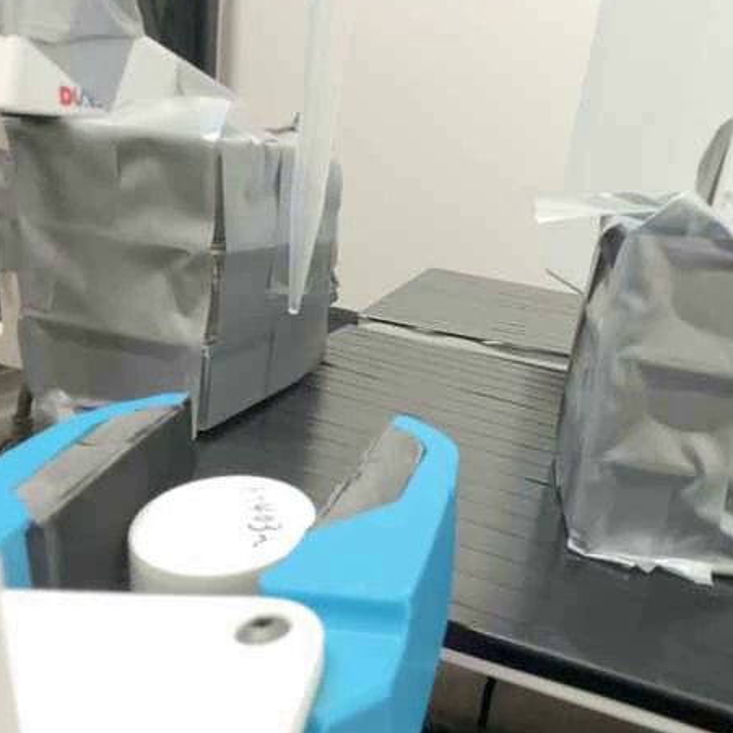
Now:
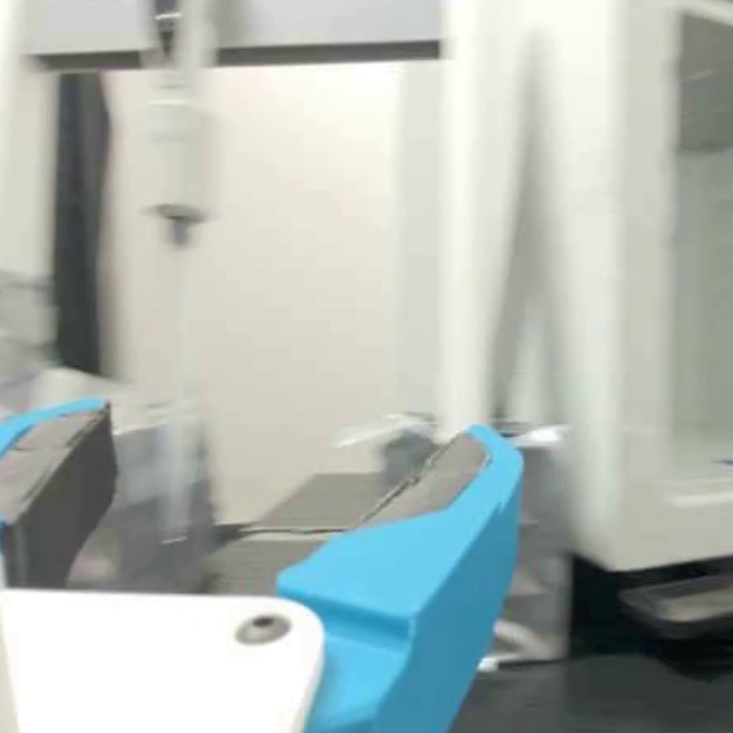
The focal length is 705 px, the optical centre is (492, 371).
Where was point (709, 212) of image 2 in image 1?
out of view
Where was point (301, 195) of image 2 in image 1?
out of view
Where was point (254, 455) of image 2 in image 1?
[357, 237]
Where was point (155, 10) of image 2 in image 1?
out of view
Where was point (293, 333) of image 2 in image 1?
[416, 102]
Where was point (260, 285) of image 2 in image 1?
[388, 34]
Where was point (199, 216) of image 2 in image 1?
out of view
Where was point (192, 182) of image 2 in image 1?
out of view
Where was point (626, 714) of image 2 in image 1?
out of view
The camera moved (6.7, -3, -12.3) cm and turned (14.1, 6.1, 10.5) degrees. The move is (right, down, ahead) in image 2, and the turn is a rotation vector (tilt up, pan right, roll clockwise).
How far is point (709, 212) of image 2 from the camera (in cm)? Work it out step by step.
In image 1: out of view, so can't triangulate
Estimated depth ≈ 68.2 cm
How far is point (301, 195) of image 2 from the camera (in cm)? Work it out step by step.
In image 1: out of view, so can't triangulate
Estimated depth ≈ 113.9 cm
